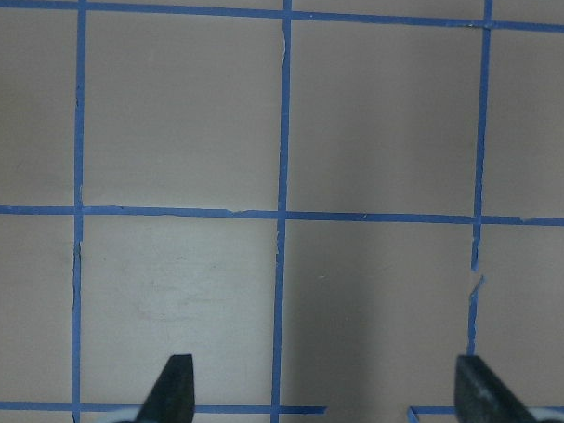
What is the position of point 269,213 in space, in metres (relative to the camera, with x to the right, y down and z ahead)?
(-0.014, 0.002, 0.517)

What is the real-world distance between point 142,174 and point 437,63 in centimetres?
37.6

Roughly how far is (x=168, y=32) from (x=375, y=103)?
0.258 meters

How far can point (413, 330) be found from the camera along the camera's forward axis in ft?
1.730

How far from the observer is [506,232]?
0.527m

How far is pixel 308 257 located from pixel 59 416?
1.164ft

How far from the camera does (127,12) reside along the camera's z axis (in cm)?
50.3

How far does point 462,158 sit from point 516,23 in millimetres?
176

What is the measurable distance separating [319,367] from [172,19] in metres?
0.450

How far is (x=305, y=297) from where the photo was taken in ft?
1.712

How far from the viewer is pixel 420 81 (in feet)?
1.698

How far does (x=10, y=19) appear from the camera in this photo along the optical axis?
1.636 feet

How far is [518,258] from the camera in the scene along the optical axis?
1.735ft

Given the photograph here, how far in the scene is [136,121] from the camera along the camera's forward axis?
0.508 m

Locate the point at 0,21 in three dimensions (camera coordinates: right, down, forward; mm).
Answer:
(-325, -219, 498)

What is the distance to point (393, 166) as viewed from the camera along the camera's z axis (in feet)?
1.706

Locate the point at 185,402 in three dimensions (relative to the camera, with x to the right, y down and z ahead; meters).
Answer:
(-0.030, 0.060, 0.135)

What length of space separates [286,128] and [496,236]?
0.290m
